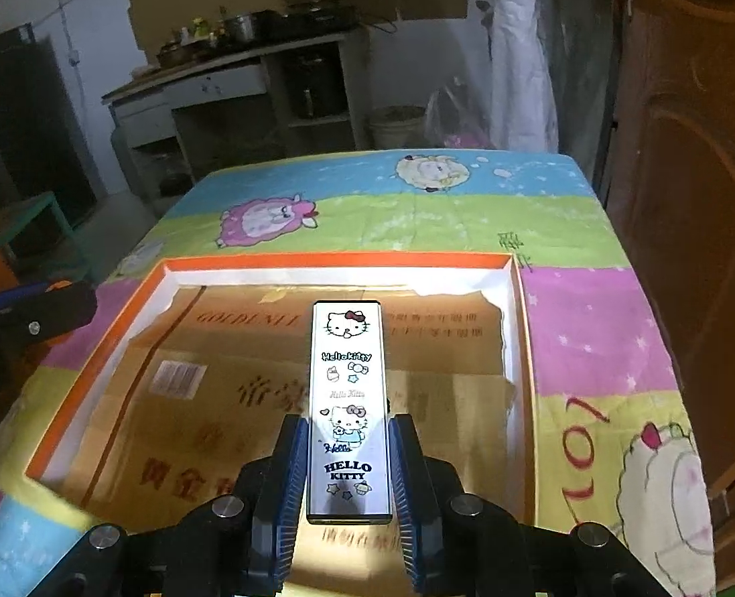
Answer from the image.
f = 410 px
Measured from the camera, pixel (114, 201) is 2382 mm away.
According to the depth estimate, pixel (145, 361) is 281 mm from the camera.
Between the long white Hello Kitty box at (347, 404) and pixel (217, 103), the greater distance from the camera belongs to pixel (217, 103).
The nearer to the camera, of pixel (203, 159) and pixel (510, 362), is pixel (510, 362).
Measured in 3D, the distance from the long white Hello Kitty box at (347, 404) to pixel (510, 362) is 152 mm.
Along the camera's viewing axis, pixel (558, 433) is 209 mm out.
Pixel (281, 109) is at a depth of 1606 mm.
